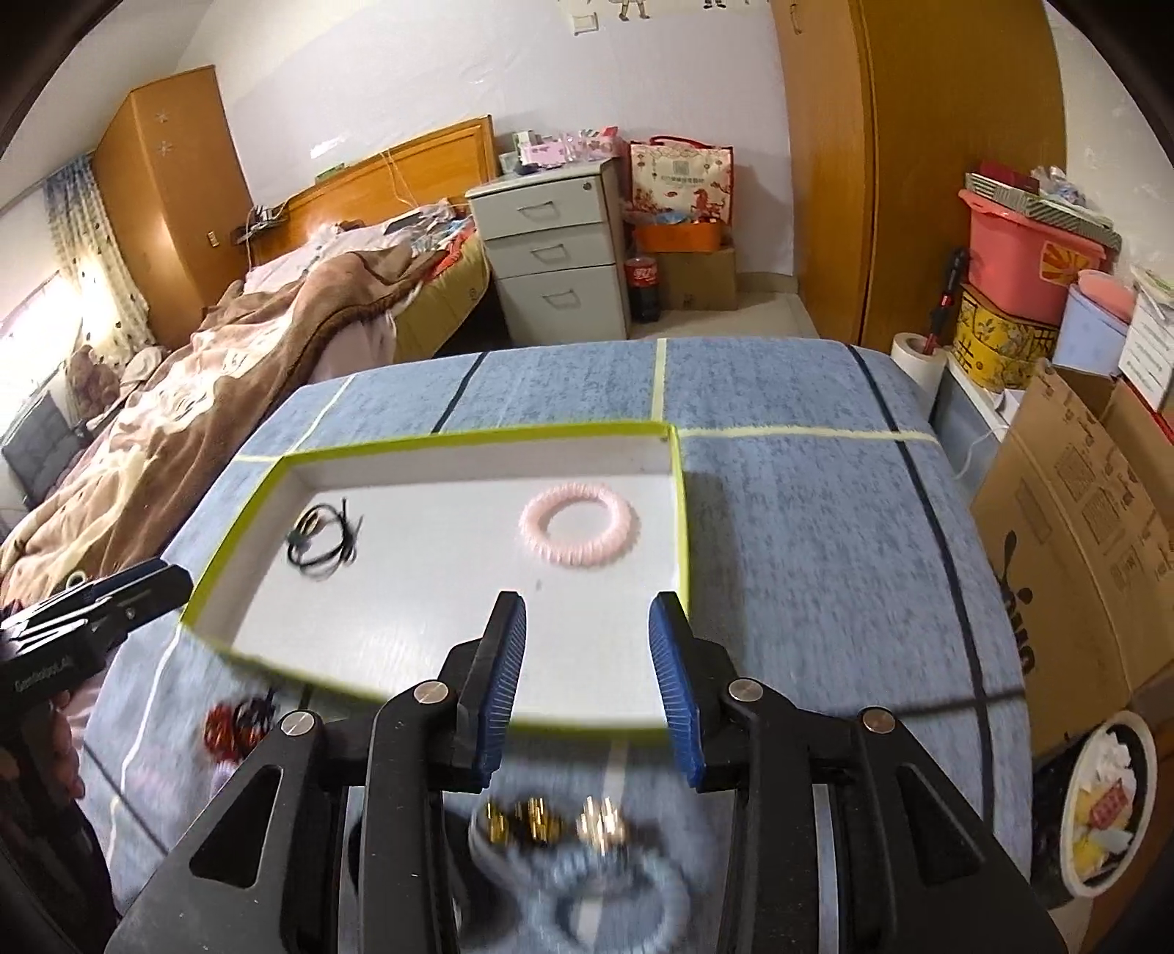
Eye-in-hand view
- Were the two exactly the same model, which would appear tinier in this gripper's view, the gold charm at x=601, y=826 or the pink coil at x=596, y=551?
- The pink coil.
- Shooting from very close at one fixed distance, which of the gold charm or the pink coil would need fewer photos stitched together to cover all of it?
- The gold charm.
